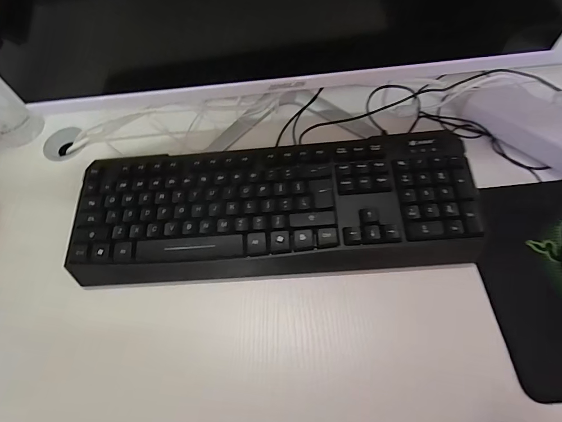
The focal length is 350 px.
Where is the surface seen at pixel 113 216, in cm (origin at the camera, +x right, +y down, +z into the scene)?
(-18.3, 0.6, 37.9)

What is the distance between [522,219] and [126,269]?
41.9 centimetres

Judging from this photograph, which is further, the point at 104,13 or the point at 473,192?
the point at 104,13

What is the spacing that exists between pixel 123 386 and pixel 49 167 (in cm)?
29.2

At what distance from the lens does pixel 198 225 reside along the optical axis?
36.8 cm

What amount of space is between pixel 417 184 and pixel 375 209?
0.053 metres

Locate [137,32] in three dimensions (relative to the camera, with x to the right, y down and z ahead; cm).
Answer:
(-29.3, -36.4, 70.9)

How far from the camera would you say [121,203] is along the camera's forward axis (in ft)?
1.260

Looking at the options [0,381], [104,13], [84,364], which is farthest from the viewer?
[104,13]

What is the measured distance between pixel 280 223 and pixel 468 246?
18.9cm

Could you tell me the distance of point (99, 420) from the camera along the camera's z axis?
1.228 feet

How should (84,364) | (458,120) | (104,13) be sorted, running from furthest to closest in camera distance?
(104,13) > (458,120) > (84,364)

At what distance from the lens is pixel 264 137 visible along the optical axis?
0.451 meters

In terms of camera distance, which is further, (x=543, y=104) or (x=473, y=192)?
(x=543, y=104)

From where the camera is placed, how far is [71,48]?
0.616m

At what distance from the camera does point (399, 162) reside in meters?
0.380

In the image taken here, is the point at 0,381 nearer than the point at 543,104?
Yes

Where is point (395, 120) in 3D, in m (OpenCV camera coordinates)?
(0.141, -0.112, 0.430)

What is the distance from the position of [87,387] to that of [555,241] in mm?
513

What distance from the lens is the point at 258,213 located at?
36.8cm

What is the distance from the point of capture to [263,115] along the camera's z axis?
0.465 m

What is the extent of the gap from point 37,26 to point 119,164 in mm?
346

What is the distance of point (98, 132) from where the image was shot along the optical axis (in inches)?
18.32
